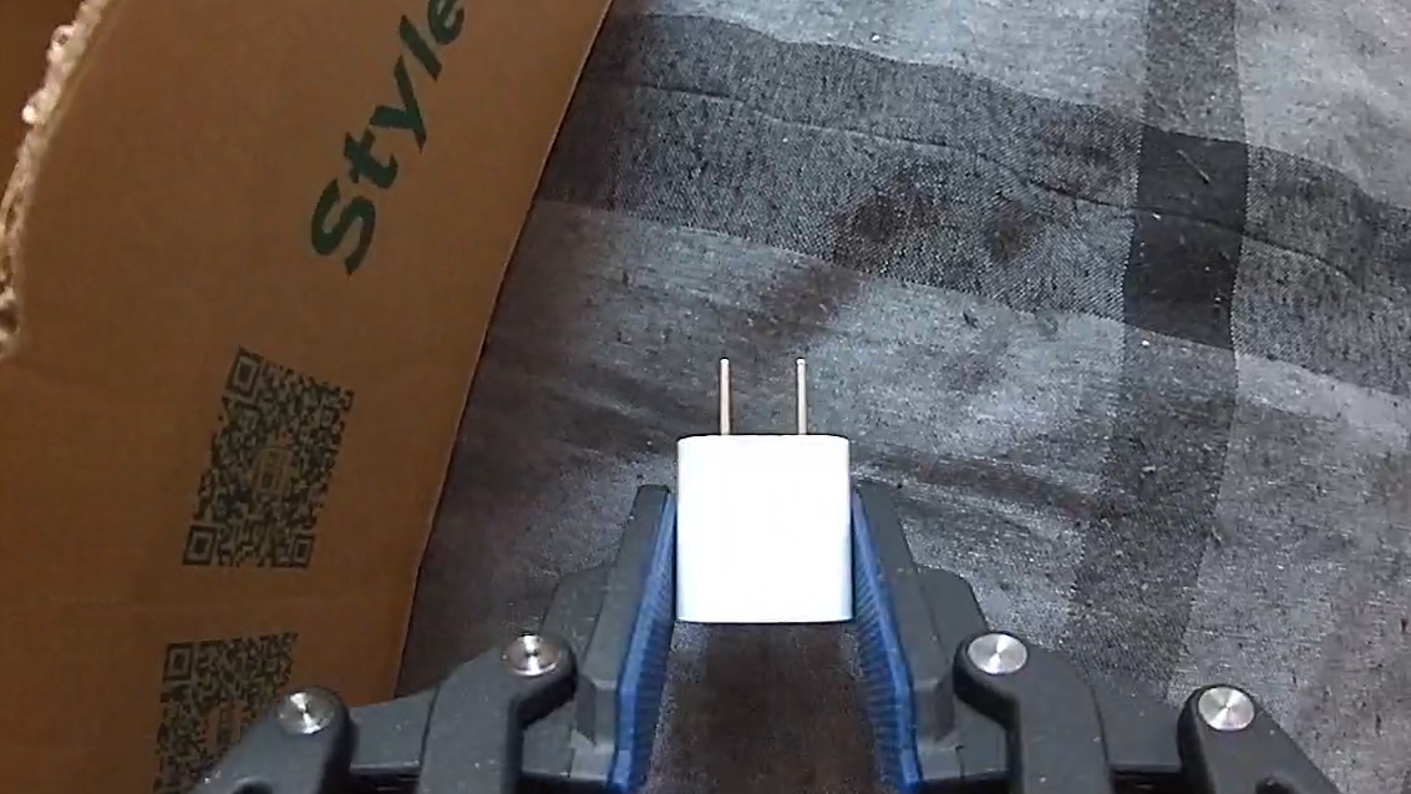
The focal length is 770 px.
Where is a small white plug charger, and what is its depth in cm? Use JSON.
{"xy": [766, 525], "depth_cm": 11.0}
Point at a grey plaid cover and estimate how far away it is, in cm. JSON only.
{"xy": [1214, 69], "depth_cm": 16.6}
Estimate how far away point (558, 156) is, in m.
0.17
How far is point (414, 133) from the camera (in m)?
0.12
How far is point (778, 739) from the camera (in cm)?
13.3
